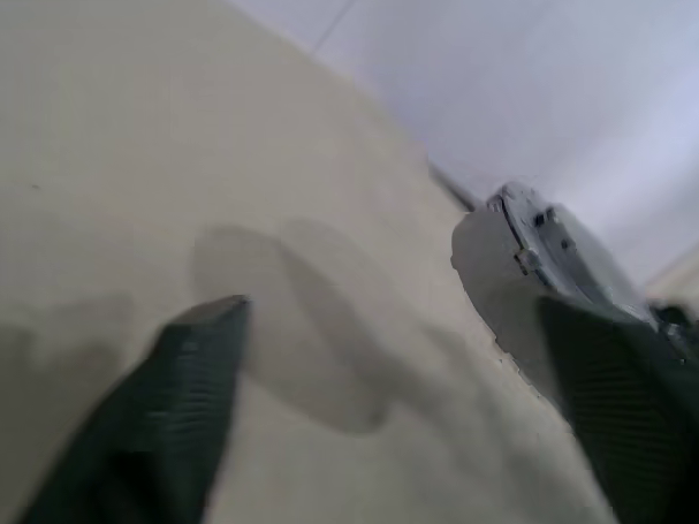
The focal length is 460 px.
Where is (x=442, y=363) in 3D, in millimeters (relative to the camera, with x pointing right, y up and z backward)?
(53, -57, -256)

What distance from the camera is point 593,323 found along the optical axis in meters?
0.081

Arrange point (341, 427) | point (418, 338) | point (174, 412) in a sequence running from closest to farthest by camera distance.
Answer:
1. point (174, 412)
2. point (341, 427)
3. point (418, 338)

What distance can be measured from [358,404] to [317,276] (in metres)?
0.071

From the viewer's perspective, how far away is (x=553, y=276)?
0.125 meters

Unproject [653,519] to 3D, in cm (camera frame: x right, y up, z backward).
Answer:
(4.5, -3.8, -6.5)

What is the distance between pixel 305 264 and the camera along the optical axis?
227 mm

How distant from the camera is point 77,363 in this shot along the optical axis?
113mm

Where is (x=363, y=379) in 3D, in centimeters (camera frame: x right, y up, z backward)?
(0.6, -5.0, -19.3)

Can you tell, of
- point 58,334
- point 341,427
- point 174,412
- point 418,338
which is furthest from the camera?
point 418,338

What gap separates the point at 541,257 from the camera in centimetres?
12.9

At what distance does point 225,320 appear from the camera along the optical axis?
9.0cm

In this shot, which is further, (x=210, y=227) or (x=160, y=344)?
(x=210, y=227)

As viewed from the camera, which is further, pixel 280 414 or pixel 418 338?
pixel 418 338

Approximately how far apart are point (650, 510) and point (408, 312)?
0.204m

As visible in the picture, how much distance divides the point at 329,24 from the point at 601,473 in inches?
21.71

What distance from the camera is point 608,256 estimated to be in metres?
0.182

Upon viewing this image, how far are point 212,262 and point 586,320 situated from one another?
137mm

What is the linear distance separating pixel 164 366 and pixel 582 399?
7.4 cm

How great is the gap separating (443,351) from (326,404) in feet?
0.398

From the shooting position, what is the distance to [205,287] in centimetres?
16.5

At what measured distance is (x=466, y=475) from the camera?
7.80 inches
